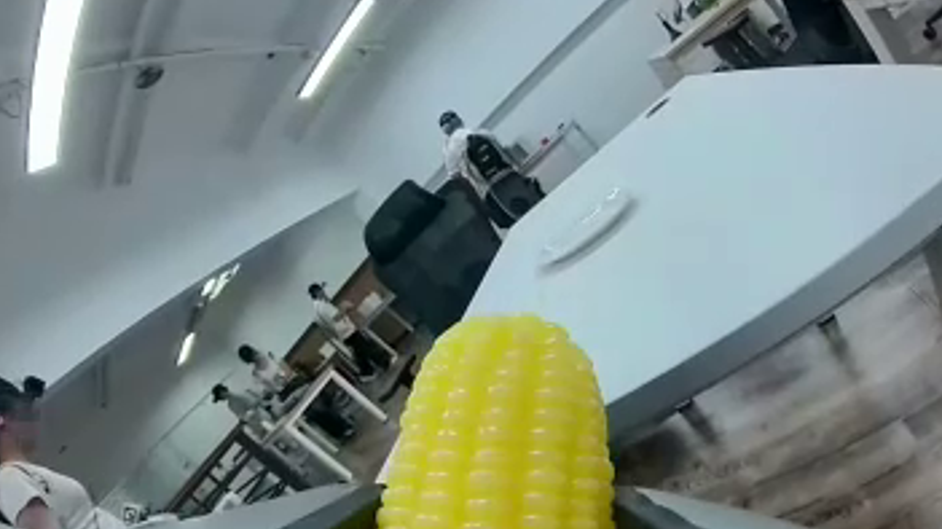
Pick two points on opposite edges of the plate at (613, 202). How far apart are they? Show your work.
Physical size ~ 12.6 cm
Opposite edges: (547, 264), (630, 195)
Size in the image = sqrt((630 - 547)**2 + (264 - 195)**2) = 108 px
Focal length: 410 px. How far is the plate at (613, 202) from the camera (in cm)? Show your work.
Distance = focal length * physical size / size in the image = 410 * 12.6 / 108 = 47.8 cm
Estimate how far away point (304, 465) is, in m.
3.476
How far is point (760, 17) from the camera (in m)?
3.142
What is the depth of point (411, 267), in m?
1.454
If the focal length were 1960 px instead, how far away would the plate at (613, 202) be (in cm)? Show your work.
Distance = focal length * physical size / size in the image = 1960 * 12.6 / 108 = 228.7 cm
